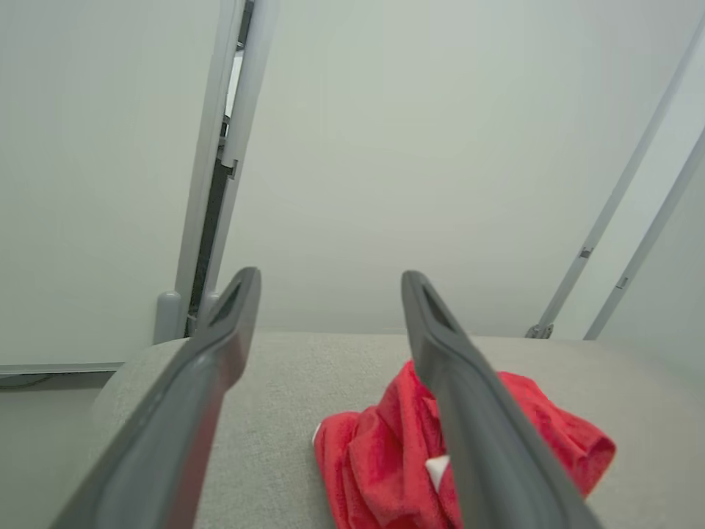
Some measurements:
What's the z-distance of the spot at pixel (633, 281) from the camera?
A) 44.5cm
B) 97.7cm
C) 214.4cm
B) 97.7cm
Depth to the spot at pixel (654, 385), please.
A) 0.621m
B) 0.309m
A) 0.621m
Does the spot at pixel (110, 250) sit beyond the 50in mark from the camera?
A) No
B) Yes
A) No
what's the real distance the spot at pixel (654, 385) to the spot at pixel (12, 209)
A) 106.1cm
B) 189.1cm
A) 106.1cm
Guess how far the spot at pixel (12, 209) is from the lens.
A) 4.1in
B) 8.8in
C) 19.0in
C) 19.0in
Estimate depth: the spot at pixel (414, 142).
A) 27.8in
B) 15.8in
A) 27.8in
